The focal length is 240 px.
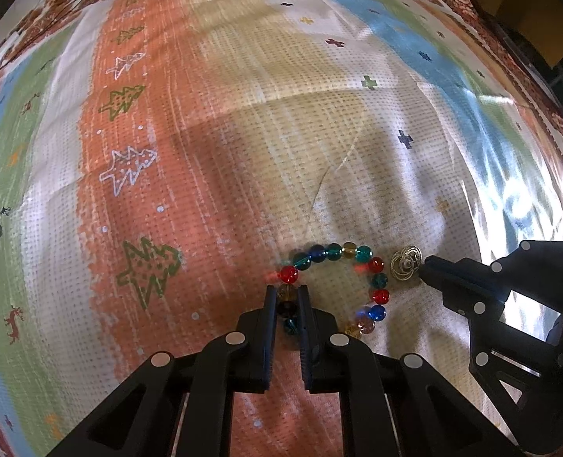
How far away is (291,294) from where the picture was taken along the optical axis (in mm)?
120

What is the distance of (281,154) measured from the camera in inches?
5.41

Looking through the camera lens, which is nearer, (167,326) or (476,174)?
(167,326)

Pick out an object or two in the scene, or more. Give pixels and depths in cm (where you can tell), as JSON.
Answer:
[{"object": "small gold wire ornament", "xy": [406, 267]}, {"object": "patterned cloth", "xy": [204, 135], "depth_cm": 13.6}]

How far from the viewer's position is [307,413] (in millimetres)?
100

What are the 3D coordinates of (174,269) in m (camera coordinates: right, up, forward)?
(-0.056, -0.021, 0.115)

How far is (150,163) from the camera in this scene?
5.03 inches

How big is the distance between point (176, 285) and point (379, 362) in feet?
0.327

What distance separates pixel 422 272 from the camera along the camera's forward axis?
0.407ft

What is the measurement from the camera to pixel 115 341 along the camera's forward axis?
0.317 feet

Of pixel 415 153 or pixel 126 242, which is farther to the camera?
pixel 415 153

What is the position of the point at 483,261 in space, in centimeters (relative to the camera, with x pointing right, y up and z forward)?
(15.7, -2.4, 13.6)

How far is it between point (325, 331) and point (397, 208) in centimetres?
9.4

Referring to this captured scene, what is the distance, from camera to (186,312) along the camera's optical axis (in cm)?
11.0

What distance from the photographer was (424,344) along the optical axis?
0.383 feet

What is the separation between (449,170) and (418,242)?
74 millimetres

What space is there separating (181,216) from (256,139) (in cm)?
6.4

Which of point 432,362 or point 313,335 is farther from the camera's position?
point 432,362
